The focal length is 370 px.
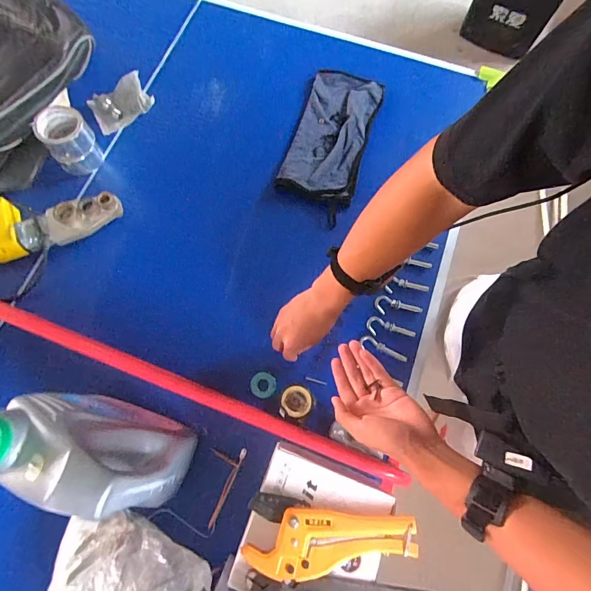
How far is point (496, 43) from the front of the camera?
1.606 metres

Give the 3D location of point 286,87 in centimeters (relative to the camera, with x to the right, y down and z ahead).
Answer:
(-2.1, -46.2, 82.2)

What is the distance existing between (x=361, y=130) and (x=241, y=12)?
0.447 m

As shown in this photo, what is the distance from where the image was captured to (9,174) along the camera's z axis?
27.94 inches

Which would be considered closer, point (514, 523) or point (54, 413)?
point (514, 523)

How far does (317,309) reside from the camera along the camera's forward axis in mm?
541

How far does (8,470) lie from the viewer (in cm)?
38.7

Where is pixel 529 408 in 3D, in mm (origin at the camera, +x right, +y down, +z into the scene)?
(243, 117, 385)

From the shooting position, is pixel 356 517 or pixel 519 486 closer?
pixel 519 486

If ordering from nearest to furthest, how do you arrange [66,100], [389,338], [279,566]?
[279,566] → [389,338] → [66,100]

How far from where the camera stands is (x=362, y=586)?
0.468 metres

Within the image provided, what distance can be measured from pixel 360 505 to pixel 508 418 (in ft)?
0.729

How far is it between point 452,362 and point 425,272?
174 mm

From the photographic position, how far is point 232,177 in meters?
0.863

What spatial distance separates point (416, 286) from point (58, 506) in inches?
23.93

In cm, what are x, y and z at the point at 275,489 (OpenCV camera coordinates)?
(-2.7, 26.3, 50.3)

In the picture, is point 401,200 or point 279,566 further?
point 279,566

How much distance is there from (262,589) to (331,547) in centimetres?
9.6

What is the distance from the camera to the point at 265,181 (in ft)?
2.832

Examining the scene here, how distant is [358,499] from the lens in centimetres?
50.0

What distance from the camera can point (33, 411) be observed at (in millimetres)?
418

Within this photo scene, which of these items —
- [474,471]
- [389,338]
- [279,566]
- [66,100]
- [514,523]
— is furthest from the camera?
[66,100]

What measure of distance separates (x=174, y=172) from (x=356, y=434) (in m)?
0.687
